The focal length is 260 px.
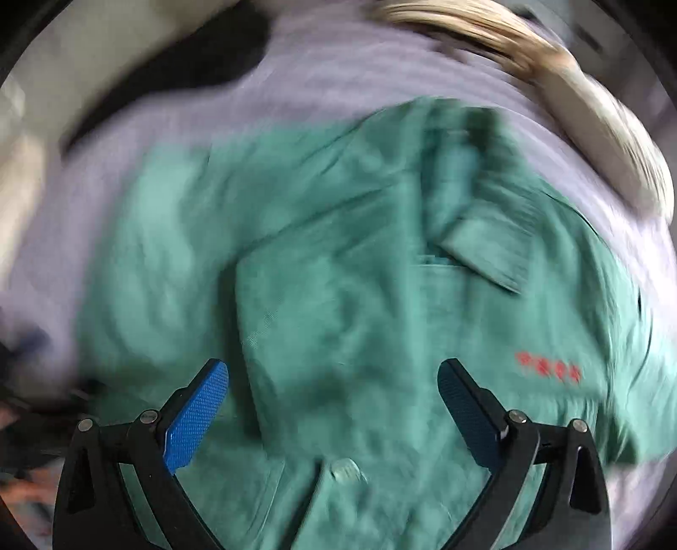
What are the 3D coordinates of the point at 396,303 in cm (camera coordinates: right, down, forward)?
(3.8, 1.1, 15.3)

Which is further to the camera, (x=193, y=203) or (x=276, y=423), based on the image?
(x=193, y=203)

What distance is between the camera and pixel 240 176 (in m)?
0.18

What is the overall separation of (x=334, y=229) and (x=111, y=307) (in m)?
0.18

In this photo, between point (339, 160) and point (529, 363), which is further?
point (339, 160)

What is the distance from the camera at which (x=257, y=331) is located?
0.15 meters

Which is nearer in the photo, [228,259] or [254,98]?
[228,259]

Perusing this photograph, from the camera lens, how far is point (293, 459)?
0.410 feet

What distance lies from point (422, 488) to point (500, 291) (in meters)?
0.14

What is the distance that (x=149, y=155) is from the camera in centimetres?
19.6

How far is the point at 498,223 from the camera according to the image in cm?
17.1

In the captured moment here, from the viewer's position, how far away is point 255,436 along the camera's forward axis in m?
0.13

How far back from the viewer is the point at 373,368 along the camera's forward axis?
14.1 centimetres

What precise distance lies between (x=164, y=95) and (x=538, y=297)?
0.49m

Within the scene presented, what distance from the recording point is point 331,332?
0.484ft

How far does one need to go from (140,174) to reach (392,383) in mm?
282

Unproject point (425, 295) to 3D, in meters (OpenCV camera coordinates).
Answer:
(0.057, 0.007, 0.155)
